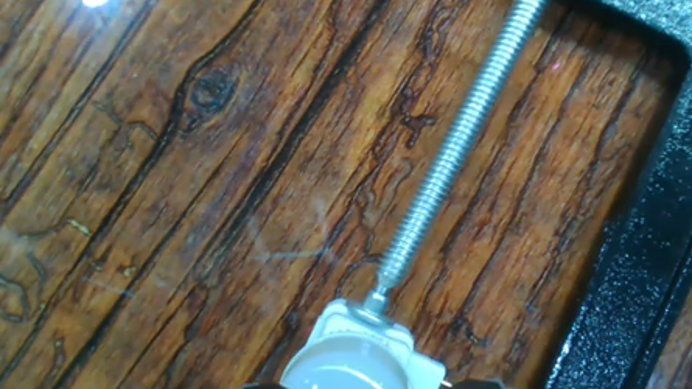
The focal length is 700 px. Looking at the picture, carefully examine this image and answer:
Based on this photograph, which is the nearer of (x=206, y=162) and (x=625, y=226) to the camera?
(x=625, y=226)

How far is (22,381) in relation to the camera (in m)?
0.350

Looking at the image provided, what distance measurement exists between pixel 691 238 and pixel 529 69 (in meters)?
0.110

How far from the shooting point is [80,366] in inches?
13.73

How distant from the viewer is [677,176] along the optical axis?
1.052ft

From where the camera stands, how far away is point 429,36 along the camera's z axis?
34.5 centimetres

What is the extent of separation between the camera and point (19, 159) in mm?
356

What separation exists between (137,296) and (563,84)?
0.232 metres

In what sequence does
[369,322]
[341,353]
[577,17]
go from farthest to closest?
[577,17] → [369,322] → [341,353]

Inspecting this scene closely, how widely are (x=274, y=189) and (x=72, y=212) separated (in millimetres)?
99

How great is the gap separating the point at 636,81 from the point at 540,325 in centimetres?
12.8

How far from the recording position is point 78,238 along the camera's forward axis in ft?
1.155

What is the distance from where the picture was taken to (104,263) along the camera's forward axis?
0.350 metres

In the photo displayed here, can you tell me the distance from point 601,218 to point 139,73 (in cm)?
23.7

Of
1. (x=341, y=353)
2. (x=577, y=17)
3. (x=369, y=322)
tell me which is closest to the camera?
(x=341, y=353)

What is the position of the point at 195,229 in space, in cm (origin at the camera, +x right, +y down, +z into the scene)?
(-7.3, 1.7, 34.7)

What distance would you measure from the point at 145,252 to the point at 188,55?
0.325ft

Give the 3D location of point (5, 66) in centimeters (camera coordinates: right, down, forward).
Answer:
(-16.7, -6.3, 35.7)

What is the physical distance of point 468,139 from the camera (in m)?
0.319

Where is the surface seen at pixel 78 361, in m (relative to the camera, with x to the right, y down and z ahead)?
(-0.129, 0.081, 0.349)

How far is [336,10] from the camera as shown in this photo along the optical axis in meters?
0.348

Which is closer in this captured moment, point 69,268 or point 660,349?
point 660,349
